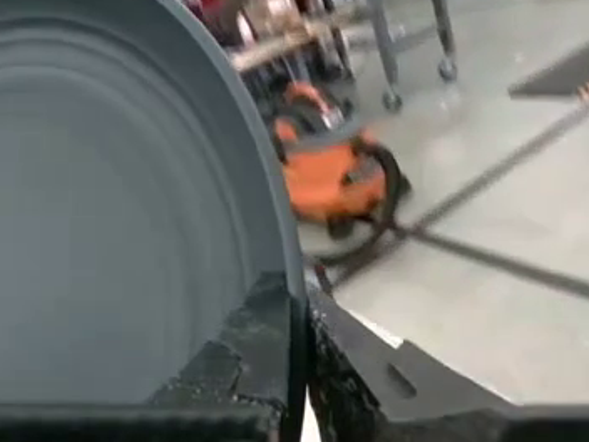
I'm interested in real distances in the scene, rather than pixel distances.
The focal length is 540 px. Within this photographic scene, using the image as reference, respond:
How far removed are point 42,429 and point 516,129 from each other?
2826 mm

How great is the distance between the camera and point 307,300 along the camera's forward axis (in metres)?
0.094

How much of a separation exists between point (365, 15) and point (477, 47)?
992 mm

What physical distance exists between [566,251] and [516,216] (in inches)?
10.45

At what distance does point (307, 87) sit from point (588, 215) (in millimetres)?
1148

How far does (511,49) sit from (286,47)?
1.524 metres

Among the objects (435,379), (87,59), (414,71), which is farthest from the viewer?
(414,71)

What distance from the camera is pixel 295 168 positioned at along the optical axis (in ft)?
7.395

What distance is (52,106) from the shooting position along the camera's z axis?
0.476ft

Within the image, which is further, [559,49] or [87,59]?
[559,49]

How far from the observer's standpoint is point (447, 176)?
2430 millimetres

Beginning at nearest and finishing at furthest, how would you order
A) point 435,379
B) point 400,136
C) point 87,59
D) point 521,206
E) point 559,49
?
point 435,379 < point 87,59 < point 521,206 < point 400,136 < point 559,49

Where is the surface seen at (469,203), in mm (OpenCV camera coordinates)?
(668, -70, 2195)

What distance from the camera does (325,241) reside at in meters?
2.256

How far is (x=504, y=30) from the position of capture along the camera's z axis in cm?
392.1

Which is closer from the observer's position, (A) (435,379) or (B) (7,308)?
(A) (435,379)

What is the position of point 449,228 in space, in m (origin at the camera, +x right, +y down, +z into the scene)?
(0.563, 0.026, 2.089)

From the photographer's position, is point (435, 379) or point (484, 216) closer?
point (435, 379)

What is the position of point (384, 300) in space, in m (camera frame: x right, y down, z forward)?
(0.287, 0.260, 1.844)

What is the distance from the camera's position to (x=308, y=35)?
3074 millimetres

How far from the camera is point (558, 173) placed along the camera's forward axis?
7.248 ft

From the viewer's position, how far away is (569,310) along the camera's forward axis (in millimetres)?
1598

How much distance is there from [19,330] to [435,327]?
1.637m
